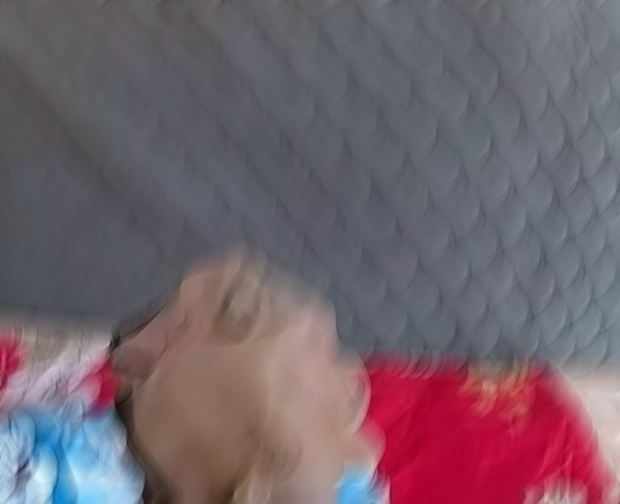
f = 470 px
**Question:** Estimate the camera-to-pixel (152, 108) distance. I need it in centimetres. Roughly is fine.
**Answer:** roughly 47 cm

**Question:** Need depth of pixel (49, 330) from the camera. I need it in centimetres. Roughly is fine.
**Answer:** roughly 50 cm

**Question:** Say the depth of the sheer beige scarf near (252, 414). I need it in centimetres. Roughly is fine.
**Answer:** roughly 8 cm

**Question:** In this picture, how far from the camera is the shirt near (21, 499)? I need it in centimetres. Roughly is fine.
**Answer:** roughly 28 cm

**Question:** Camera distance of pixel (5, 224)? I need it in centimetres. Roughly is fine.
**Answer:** roughly 48 cm

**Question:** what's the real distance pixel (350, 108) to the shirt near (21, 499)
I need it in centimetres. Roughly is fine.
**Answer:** roughly 48 cm

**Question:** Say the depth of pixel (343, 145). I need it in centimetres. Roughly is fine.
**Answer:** roughly 50 cm

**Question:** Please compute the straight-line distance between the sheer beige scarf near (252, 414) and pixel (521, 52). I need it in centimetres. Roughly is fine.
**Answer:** roughly 54 cm

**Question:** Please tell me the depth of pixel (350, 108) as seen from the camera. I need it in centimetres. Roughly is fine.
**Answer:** roughly 48 cm

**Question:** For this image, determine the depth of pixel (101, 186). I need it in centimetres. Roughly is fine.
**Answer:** roughly 48 cm

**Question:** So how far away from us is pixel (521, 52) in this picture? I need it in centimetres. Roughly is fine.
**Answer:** roughly 47 cm

